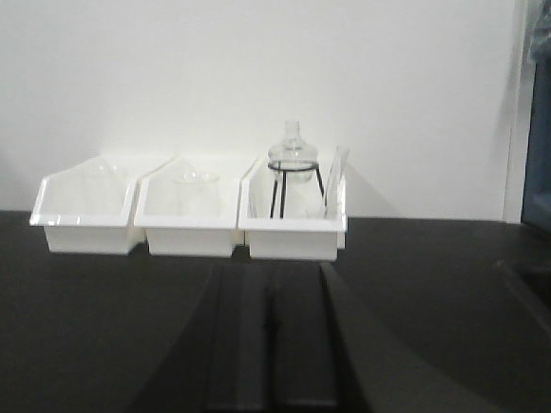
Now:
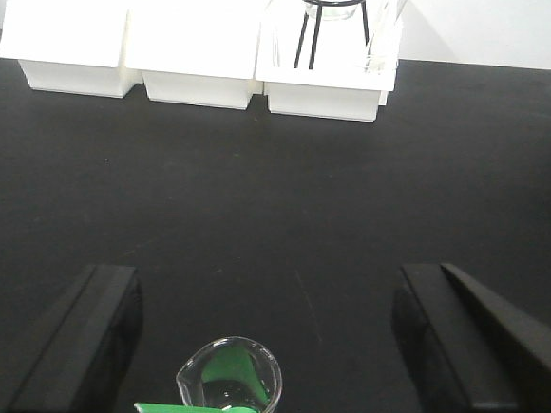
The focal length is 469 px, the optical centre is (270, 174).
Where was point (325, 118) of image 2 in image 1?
[296, 259]
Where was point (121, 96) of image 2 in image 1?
[126, 253]
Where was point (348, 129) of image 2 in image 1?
[315, 266]
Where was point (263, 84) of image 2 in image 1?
[244, 233]
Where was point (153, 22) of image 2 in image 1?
[157, 192]
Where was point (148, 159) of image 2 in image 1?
[150, 295]
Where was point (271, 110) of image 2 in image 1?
[251, 257]
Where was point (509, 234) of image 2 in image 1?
[446, 331]
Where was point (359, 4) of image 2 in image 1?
[314, 170]
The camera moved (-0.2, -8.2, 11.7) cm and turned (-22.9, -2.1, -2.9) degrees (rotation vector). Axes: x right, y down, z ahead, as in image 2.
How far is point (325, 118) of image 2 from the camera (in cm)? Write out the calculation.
In image 1: (296, 259)
Lens distortion: small
With the camera's turn undone = (296, 259) rotated by (22.9, 2.1, 2.9) degrees = (314, 71)
Parallax in y = 71 - 118 = -47 px
Pixels from centre = 71 - 174 = -103 px
Depth = (focal length × move down - pixels from centre × move ahead) / parallax = (469 × (-8.2) - (-103) × 11.7) / (-47) = (-3845.8 - (-1205.1)) / (-47) = -2640.7 / (-47) = 56.2 cm
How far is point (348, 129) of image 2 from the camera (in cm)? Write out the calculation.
In image 1: (315, 266)
Lens distortion: small
With the camera's turn undone = (315, 266) rotated by (22.9, 2.1, 2.9) degrees = (333, 79)
Parallax in y = 79 - 129 = -50 px
Pixels from centre = 79 - 174 = -95 px
Depth = (focal length × move down - pixels from centre × move ahead) / parallax = (469 × (-8.2) - (-95) × 11.7) / (-50) = (-3845.8 - (-1111.5)) / (-50) = -2734.3 / (-50) = 54.7 cm
